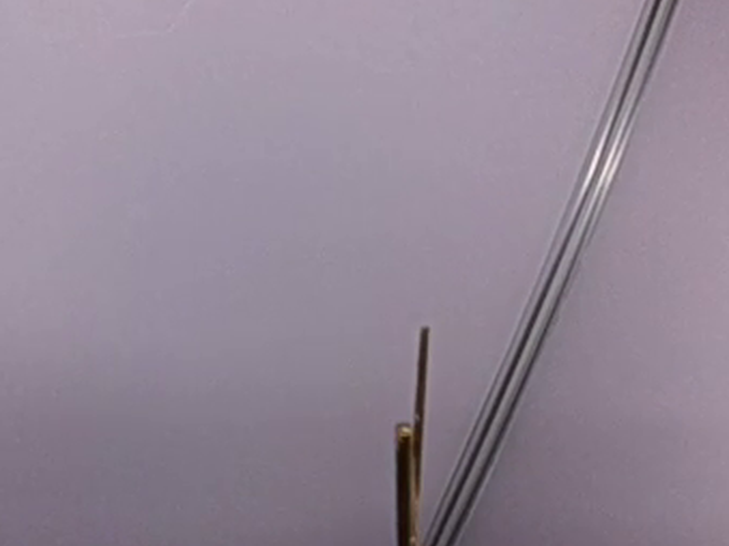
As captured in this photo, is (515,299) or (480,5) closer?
(480,5)

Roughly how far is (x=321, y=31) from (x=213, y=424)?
0.333 metres

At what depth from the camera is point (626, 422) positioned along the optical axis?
790 millimetres

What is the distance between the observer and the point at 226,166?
52.9cm

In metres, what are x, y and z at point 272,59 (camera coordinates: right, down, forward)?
(-0.068, -0.157, 0.521)

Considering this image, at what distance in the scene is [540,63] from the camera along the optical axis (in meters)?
0.727

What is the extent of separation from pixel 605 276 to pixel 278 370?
0.424 metres

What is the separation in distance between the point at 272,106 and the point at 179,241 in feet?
0.397

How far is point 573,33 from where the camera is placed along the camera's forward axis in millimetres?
746

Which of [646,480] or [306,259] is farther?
[646,480]

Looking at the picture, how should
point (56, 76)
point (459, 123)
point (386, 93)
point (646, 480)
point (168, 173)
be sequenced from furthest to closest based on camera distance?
point (646, 480), point (459, 123), point (386, 93), point (168, 173), point (56, 76)

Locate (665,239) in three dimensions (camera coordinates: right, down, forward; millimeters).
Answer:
(345, -42, 795)

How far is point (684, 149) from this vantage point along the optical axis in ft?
2.603

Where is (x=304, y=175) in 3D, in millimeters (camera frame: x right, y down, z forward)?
(-48, -78, 580)

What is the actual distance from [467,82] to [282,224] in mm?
228

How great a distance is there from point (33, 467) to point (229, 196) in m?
0.252

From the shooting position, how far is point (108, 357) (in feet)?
1.692

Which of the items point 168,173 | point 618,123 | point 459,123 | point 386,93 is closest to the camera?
point 168,173

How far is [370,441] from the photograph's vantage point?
76.2 centimetres

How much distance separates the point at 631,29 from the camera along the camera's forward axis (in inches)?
32.41

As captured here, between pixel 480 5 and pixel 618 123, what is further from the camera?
pixel 618 123

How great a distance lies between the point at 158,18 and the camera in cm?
45.0

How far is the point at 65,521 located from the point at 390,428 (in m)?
0.365
